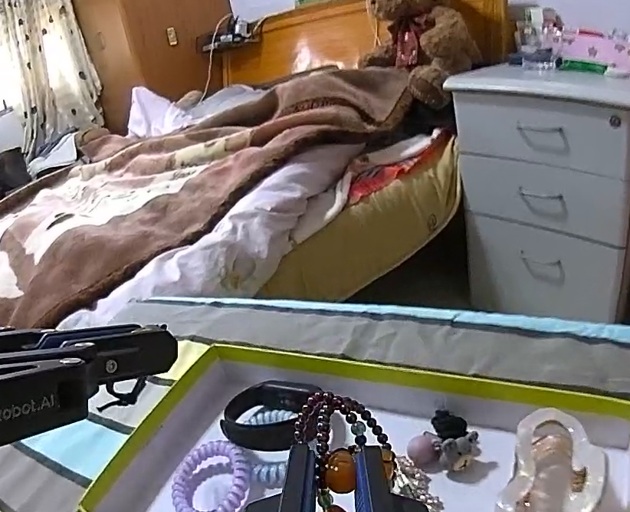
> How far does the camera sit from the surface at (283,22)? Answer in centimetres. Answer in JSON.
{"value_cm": 176.9}
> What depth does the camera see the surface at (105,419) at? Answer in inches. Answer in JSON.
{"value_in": 12.5}
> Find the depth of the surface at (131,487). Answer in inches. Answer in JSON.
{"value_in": 9.5}
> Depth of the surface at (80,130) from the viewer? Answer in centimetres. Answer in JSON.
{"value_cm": 238.7}
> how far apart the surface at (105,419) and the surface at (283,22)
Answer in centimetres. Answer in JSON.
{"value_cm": 181.2}
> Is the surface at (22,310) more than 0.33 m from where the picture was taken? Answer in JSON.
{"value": true}
